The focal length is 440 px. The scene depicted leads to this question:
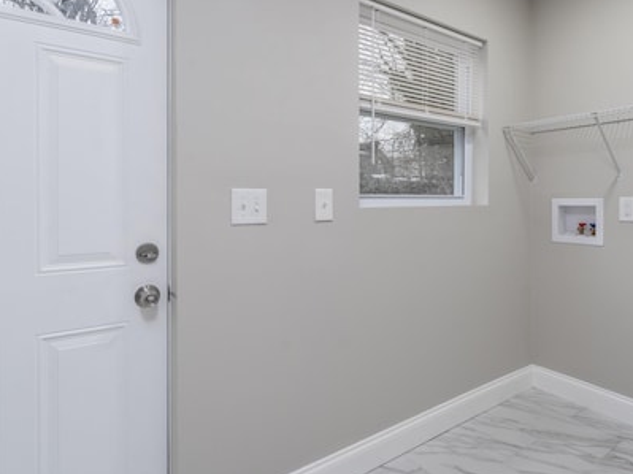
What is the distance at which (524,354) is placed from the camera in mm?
2544

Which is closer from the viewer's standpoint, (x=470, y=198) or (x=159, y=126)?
(x=159, y=126)

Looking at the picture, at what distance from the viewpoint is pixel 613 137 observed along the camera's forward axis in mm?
2063

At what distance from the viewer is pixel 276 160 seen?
163 centimetres

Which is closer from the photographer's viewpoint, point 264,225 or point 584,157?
point 264,225

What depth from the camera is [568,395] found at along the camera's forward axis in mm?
2372

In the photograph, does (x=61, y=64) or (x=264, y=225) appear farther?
(x=264, y=225)

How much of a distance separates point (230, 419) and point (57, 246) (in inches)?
30.2

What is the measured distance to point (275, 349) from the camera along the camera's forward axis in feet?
5.50

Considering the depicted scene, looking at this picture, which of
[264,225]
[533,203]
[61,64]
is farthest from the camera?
[533,203]

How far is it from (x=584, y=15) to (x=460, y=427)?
2.30 meters

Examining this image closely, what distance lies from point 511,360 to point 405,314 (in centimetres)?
94

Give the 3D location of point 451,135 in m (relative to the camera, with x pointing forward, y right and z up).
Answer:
(2.32, 0.74, 0.56)

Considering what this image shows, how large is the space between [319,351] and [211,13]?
49.6 inches

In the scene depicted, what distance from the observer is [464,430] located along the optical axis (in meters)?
2.18

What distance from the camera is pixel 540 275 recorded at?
97.9 inches

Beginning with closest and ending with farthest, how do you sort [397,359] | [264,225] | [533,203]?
[264,225] → [397,359] → [533,203]

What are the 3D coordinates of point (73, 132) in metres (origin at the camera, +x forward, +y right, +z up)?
(1.38, -0.67, 0.30)

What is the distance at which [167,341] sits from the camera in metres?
1.55

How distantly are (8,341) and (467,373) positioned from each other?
1.91 meters

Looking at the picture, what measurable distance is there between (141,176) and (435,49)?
1.51 meters

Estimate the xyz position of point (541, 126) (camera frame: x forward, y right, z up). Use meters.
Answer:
(2.30, 1.27, 0.63)

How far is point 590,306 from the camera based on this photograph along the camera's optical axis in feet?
7.32
